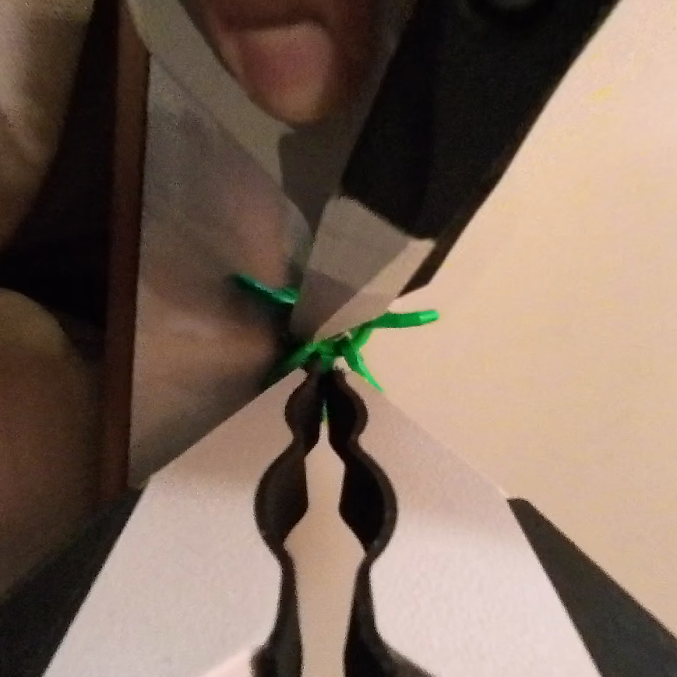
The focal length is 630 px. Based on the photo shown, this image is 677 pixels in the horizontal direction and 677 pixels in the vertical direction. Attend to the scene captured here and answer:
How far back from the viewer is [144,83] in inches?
5.24

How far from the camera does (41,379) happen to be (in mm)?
177

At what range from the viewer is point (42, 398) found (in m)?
0.175

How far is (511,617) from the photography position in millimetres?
71

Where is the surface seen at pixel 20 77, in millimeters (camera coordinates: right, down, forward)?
(-77, -60, 161)

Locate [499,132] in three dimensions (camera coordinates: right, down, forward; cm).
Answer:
(1.5, -1.8, 6.3)

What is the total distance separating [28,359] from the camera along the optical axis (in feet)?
0.578

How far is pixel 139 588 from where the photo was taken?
7.4 centimetres

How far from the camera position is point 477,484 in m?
0.094

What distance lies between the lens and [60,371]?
0.597 ft

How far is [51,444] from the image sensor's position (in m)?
0.174
